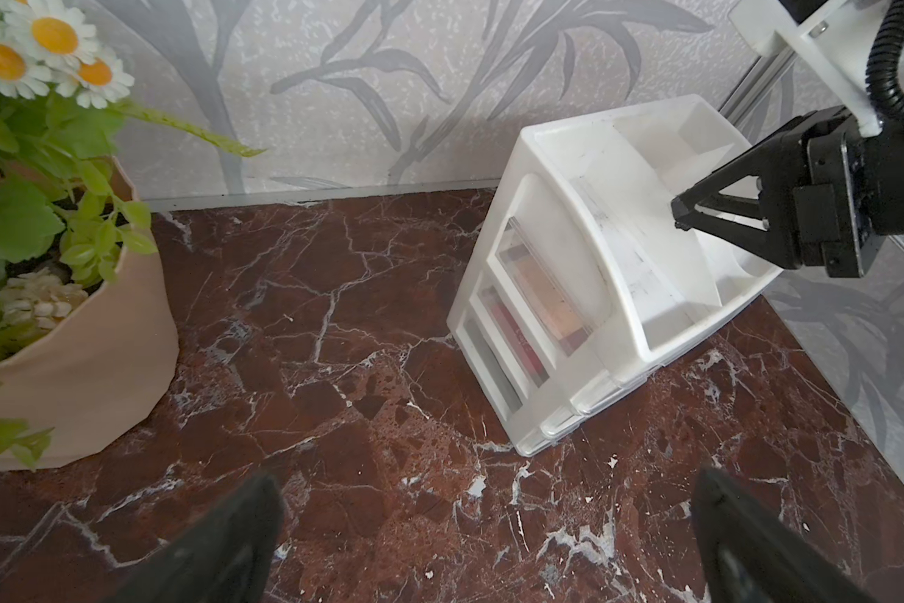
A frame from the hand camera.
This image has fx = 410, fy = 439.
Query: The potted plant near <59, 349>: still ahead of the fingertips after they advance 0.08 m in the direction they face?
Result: yes
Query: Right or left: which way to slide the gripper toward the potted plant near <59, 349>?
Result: left
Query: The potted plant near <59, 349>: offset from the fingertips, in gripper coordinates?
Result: left 0.234 m; down 0.056 m; forward 0.117 m
